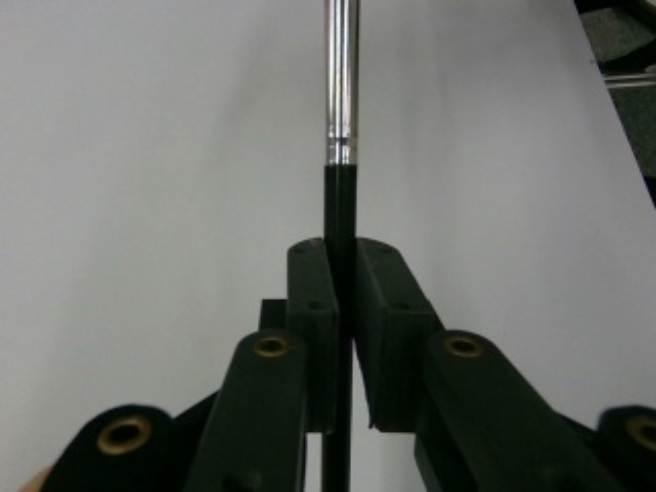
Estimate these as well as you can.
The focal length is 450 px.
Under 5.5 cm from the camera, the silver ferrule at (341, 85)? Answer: no
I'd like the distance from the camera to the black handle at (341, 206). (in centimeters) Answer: 10.2 cm
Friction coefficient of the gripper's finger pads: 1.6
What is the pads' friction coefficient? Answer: It is 1.6
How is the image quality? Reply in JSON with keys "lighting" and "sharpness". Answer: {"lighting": "soft and rather dim", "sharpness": "slightly soft and grainy"}
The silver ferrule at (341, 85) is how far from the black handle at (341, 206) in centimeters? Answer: 2.6 cm
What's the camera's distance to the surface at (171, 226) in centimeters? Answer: 24.2 cm
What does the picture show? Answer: It shows a black gripper holding a thin black and silver rod in front of a plain pale surface.
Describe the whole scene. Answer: A black two-fingered gripper holds a thin rod that is black along its lower part and shiny silver at the top. Behind it is a plain, pale grey-white surface. Past the edge of that surface, at the top right, a bit of dark floor and some dark objects can be seen.
